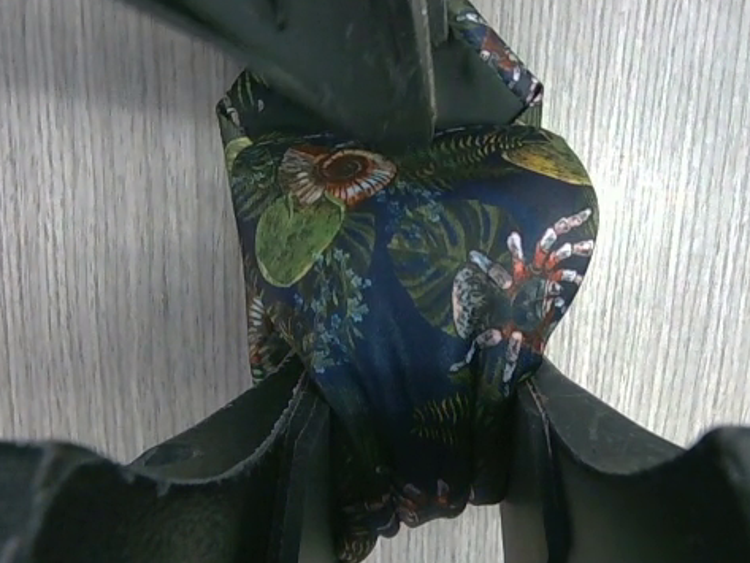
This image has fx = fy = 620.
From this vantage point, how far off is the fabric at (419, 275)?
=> 0.100 meters
